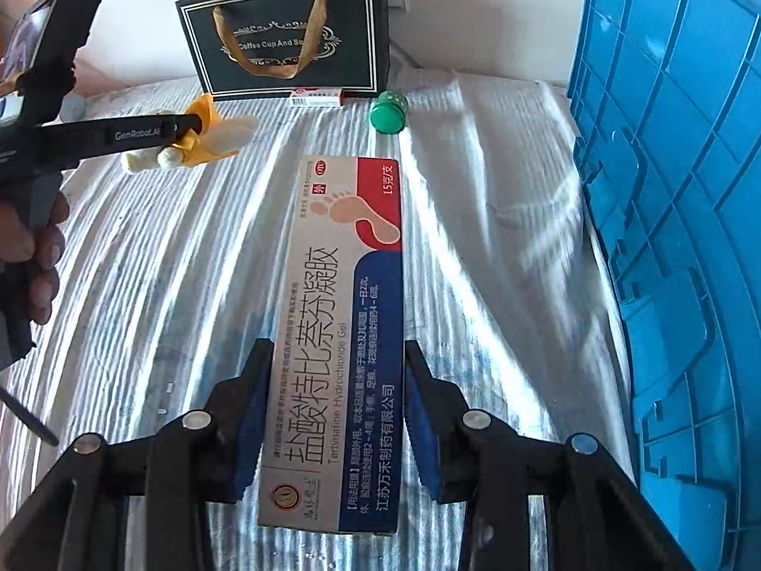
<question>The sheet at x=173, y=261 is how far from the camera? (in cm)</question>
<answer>35.8 cm</answer>
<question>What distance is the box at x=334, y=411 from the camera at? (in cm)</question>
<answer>9.9 cm</answer>
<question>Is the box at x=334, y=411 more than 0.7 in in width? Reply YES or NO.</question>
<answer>YES</answer>
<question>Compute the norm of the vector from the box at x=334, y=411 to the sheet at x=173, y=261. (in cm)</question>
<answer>30.9 cm</answer>
